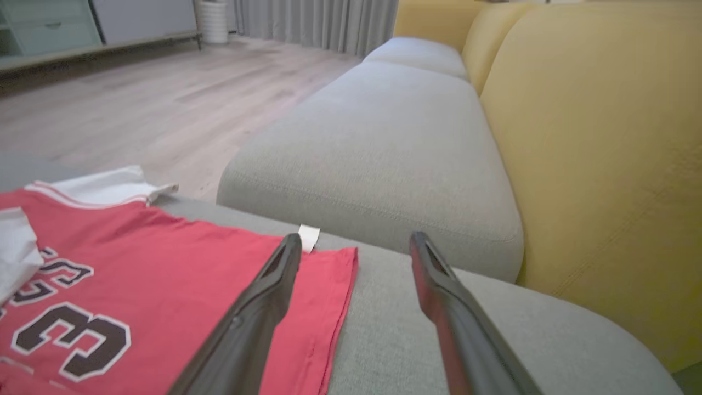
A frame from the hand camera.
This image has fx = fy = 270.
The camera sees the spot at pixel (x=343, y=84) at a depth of 0.866 m.
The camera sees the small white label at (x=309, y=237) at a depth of 0.320 m.
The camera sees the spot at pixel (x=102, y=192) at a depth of 0.338 m.
